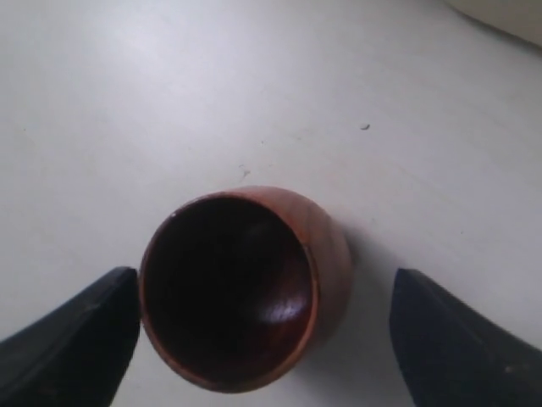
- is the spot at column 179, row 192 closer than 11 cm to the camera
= No
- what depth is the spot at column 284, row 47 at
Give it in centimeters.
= 22.5
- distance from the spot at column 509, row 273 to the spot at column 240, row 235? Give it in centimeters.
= 12.1
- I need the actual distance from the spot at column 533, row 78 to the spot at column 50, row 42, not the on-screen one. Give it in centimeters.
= 27.8
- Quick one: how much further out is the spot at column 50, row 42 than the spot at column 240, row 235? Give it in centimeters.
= 6.7
